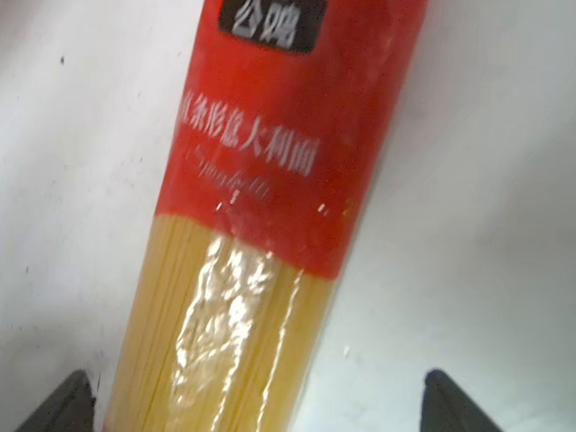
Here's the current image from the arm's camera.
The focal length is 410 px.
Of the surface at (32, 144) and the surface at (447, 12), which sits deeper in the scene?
The surface at (32, 144).

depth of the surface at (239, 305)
Around 15.4cm.

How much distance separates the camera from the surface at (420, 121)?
Around 13.9cm.

